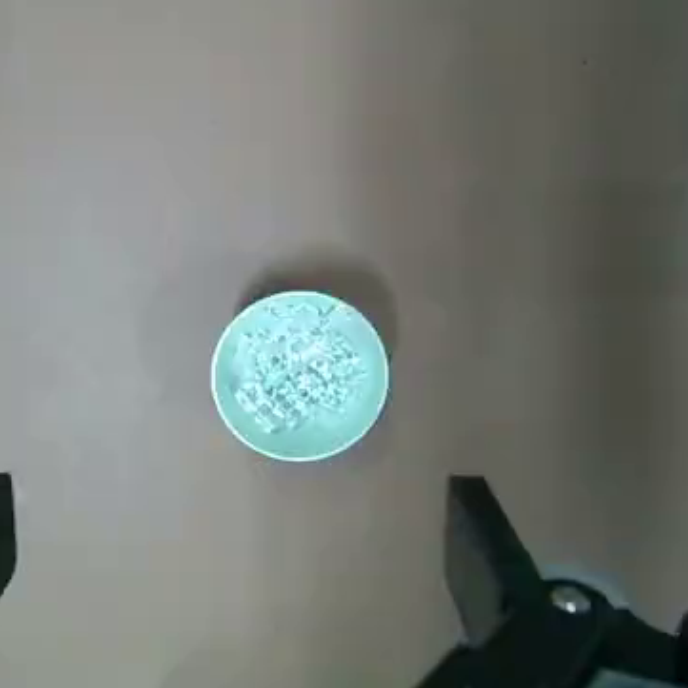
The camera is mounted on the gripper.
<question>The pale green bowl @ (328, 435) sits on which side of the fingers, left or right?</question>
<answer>Right</answer>
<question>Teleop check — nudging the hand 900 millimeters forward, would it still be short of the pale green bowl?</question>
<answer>No</answer>
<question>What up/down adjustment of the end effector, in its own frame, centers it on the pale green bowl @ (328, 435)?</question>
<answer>Down 154 millimeters</answer>
